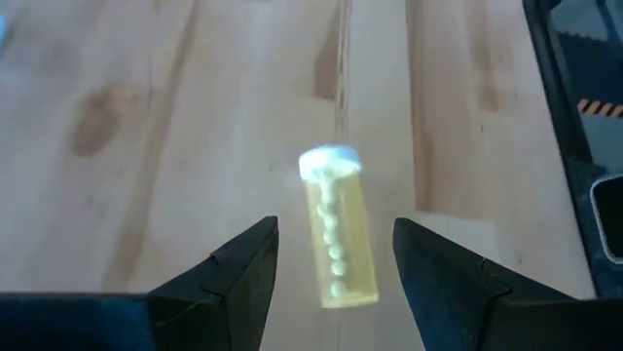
How long does the yellow bottle measure from end to end in cm?
Answer: 7.2 cm
Any idea how wide the yellow bottle is in cm?
Answer: 2.8 cm
